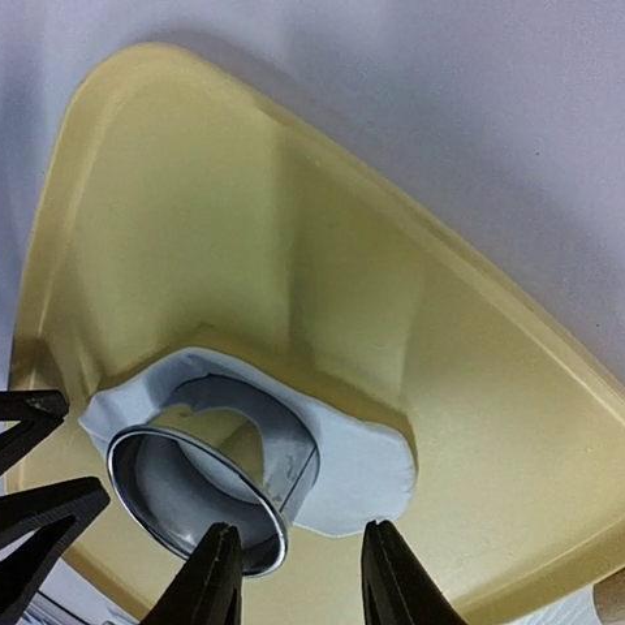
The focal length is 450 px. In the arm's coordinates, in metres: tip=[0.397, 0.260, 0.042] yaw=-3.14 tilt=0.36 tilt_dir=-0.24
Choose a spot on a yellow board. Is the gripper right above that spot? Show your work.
Yellow board: pixel (206, 222)
Going straight down, the gripper lands at: (358, 442)
Gap right in the picture ~ -0.047 m
Gap up in the picture ~ 0.061 m
Picture right, in the arm's axes = (cos(yaw), sin(yaw)) = (cos(-3.14), sin(-3.14)) = (-1.000, -0.002)
Picture up, in the arm's axes = (-sin(yaw), cos(yaw)) = (0.002, -1.000)
Move = gap right * picture right + gap up * picture up = -0.047 * (-1.000, -0.002) + 0.061 * (0.002, -1.000) = (0.047, -0.061) m
Goal = tip + move = (0.397, 0.260) + (0.047, -0.061) = (0.444, 0.199) m
Length of the move = sqrt(0.047**2 + (-0.061)**2) = 0.077 m
Lined up (within 0.02 m)? 0.077 >= 0.02, so no
